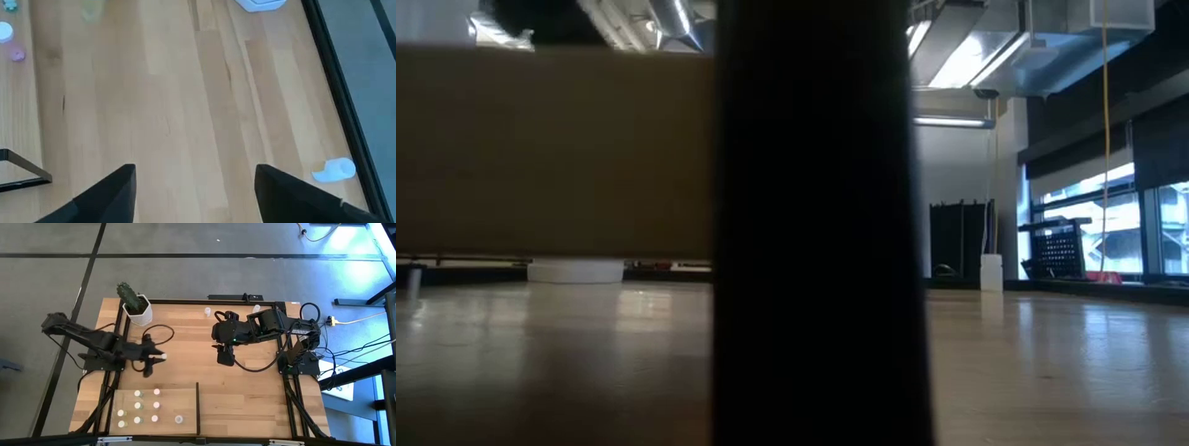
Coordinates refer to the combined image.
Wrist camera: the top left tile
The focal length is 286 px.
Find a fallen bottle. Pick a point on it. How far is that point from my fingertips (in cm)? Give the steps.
Where the fingertips would meet: at (191, 180), depth ≈ 10.9 cm
Fallen bottle: at (334, 170), depth ≈ 43.3 cm
Ahead = object depth - fingertip depth = 43.3 - 10.9 = 32.4 cm
Right of the fingertips ≈ 25.1 cm
Down from the fingertips ≈ 4.1 cm
Distance = √(ahead² + right² + down²) = √(32.4² + 25.1² + 4.1²) = 41.2 cm
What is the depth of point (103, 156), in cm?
44.4
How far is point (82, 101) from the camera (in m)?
0.465
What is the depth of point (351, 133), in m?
0.503
